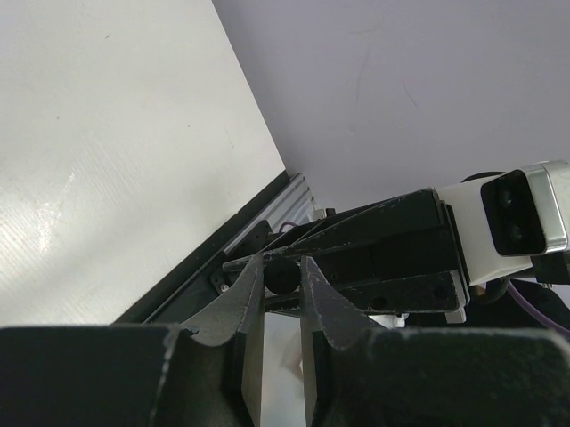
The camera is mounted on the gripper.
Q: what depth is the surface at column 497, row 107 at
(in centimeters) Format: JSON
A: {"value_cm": 62.2}
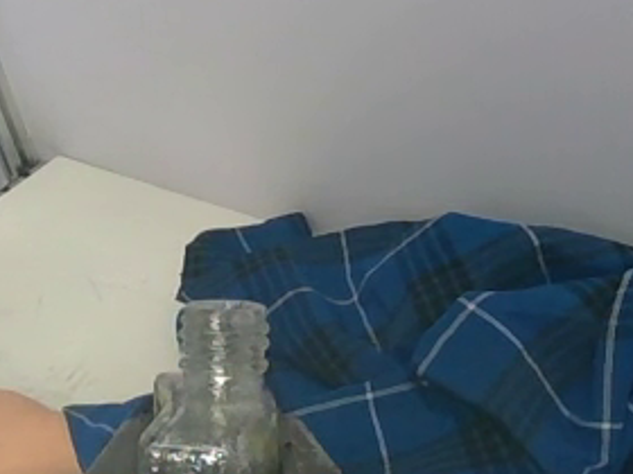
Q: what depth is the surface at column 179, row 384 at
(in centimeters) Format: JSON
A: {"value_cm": 11.3}
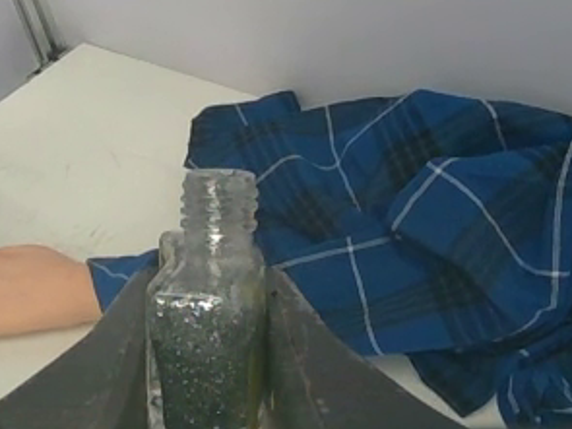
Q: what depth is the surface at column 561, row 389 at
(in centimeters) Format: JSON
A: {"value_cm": 47.3}
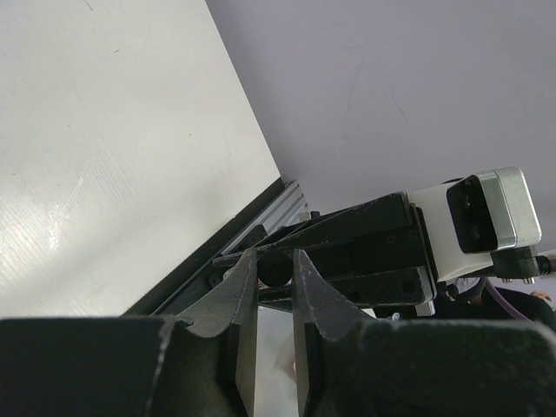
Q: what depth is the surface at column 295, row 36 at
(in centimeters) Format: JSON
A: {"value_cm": 72.8}
